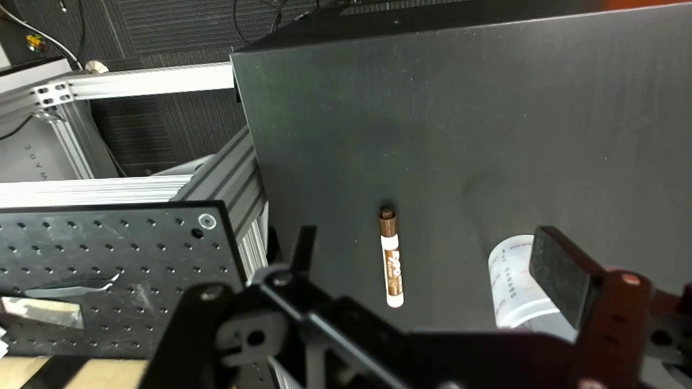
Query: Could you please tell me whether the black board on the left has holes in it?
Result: Yes, the black board on the left has rows of small holes.
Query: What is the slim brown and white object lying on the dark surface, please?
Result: A brown dry-erase marker.
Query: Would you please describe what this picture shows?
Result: A robot gripper is above a dark tabletop holding a brown and white marker and a white cylindrical container, with a perforated black board and metal framing to the left.
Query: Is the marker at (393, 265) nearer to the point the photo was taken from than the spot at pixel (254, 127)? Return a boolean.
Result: false
